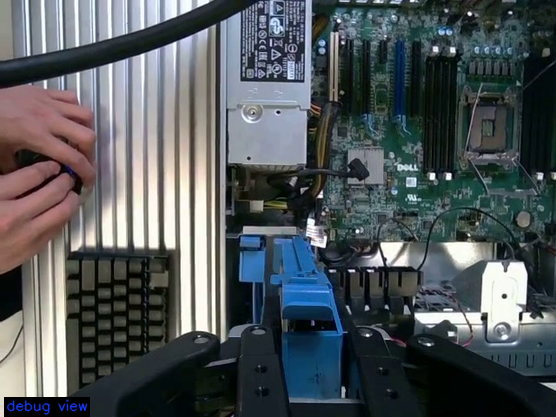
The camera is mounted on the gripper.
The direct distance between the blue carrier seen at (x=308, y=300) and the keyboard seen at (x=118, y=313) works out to 0.368 metres.
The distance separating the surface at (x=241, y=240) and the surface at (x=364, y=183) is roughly 0.203 metres.
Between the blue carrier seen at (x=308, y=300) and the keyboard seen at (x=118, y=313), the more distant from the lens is the keyboard.
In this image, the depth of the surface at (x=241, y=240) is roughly 0.281 metres.
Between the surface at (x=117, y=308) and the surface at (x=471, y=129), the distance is 0.487 metres.
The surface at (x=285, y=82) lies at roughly 0.268 metres from the camera.
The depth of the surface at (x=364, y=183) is 0.420 metres.
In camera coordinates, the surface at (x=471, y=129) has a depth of 0.422 metres.
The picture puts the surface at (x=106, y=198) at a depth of 0.438 metres.
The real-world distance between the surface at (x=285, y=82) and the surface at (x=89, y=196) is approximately 0.310 metres.
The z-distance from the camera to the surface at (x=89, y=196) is 0.436 metres.
